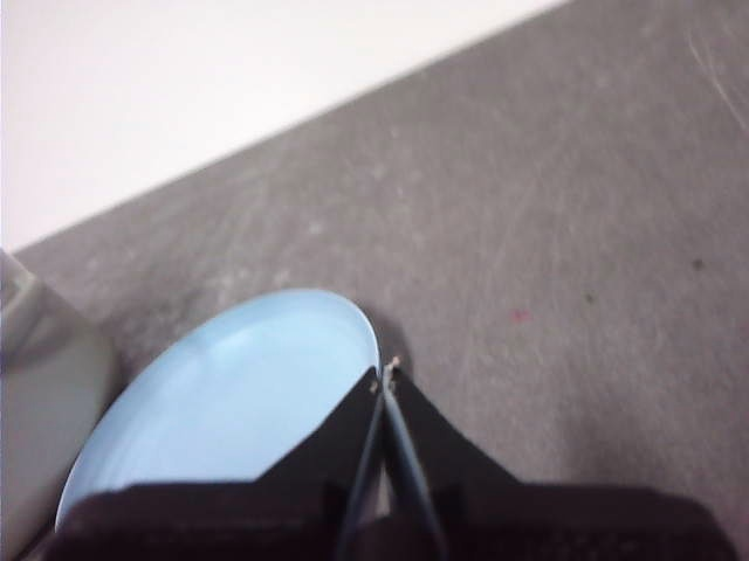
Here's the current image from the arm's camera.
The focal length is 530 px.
Is the blue plate at [222, 409] rightward of where the gripper currently is?
Nope
How far must you still advance to be level with the blue plate at [222, 409]?
I'd say 17 centimeters.
Up or down relative to the camera picture to get the arm pointing at the blue plate at [222, 409]?
Down.
